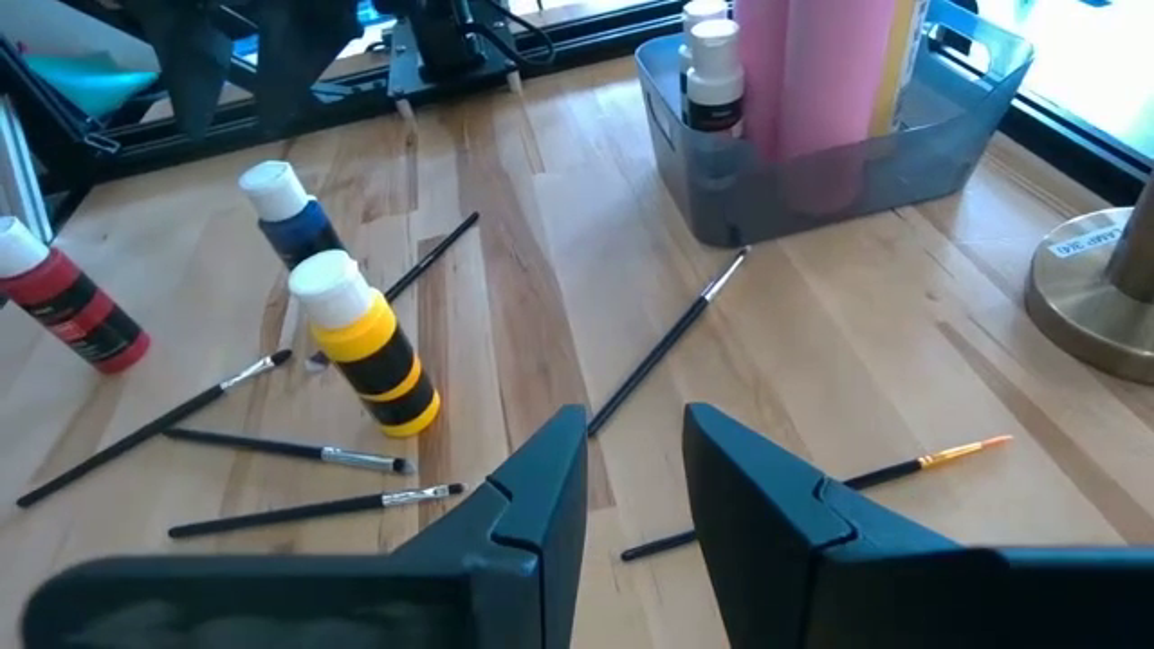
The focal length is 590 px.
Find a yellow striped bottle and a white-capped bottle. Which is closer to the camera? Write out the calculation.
Yellow striped bottle: at (354, 327), depth ≈ 24.2 cm
White-capped bottle: at (714, 83), depth ≈ 33.1 cm
Comparison: 24.2 < 33.1
Answer: yellow striped bottle
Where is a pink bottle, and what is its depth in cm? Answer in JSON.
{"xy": [760, 56], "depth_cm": 32.0}
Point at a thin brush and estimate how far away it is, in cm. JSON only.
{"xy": [271, 361], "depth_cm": 34.3}
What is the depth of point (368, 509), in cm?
26.9
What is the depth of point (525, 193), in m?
0.431
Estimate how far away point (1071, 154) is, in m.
0.353
